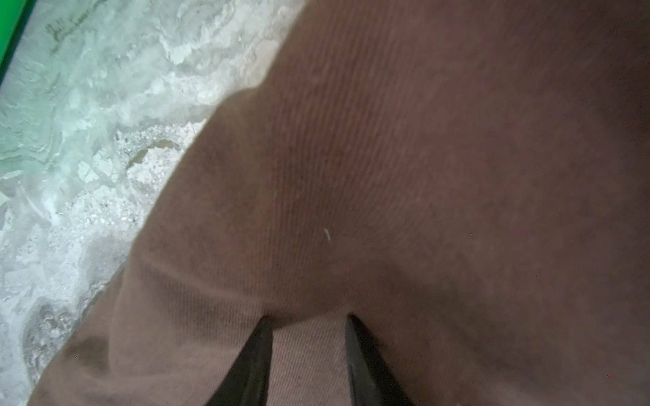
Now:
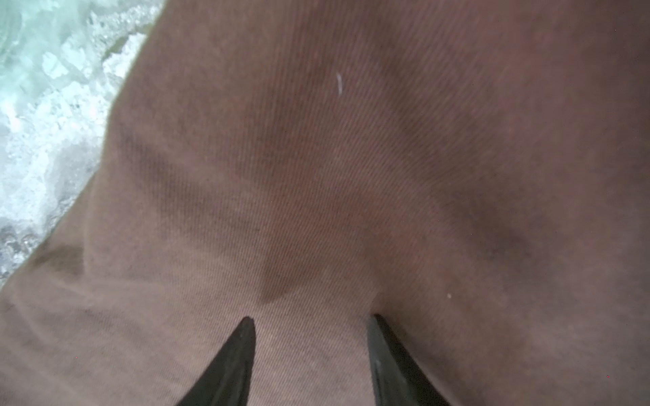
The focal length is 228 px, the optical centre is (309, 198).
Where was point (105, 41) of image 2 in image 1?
[128, 153]
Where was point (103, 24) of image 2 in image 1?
[126, 140]
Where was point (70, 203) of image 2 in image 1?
[99, 287]
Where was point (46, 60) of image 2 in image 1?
[81, 168]
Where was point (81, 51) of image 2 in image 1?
[109, 161]
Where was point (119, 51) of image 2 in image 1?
[140, 161]
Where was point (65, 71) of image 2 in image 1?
[96, 177]
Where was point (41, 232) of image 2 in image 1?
[74, 311]
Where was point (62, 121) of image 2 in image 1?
[93, 217]
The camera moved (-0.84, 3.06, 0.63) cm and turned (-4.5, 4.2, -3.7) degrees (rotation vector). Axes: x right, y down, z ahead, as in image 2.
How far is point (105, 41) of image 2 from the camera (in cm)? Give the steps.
Same point in image 1: (128, 153)
Lens distortion: small, but non-square pixels can throw off triangulation
Depth ≈ 10.6 cm
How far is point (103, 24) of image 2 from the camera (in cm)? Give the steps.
Same point in image 1: (126, 140)
Lens distortion: small, but non-square pixels can throw off triangulation
Depth ≈ 10.5 cm
